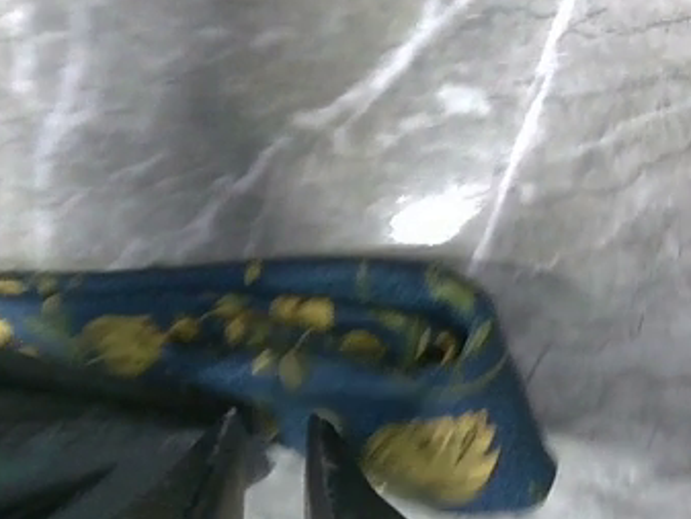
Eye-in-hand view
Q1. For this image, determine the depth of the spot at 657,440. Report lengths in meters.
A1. 0.141 m

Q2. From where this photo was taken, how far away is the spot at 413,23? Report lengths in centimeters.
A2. 13.7 cm

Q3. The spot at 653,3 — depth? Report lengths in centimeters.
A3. 11.9 cm

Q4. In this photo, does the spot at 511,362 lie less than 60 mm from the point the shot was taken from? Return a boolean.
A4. false

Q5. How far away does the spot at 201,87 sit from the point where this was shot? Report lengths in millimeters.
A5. 163 mm

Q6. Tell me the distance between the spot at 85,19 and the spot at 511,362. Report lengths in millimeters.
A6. 112 mm

